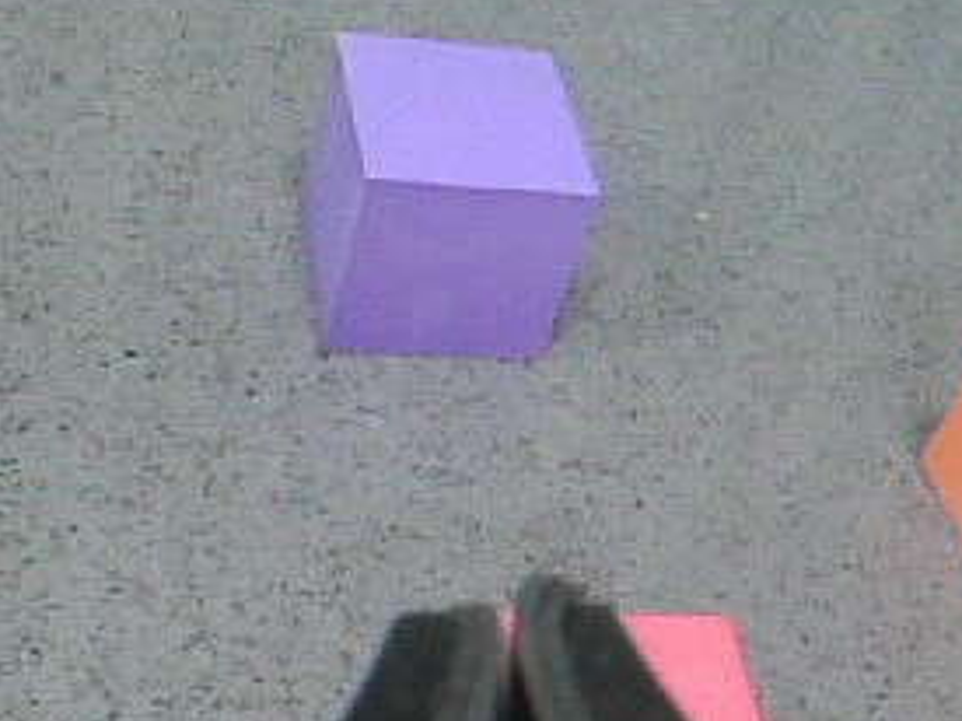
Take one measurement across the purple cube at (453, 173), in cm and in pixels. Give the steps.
True span ≈ 8.3 cm
Endpoints: (437, 354), (465, 44)
Span in pixels = sqrt((465 - 437)^2 + (354 - 44)^2) = 311 px
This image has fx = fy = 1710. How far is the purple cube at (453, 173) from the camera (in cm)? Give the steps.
Distance = focal length * true span / span in pixels = 1710 * 8.3 / 311 = 45.6 cm
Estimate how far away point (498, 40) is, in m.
0.58
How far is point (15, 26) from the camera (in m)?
0.52
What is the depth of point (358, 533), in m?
0.41
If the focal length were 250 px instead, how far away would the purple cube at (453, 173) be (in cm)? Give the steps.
Distance = focal length * true span / span in pixels = 250 * 8.3 / 311 = 6.7 cm
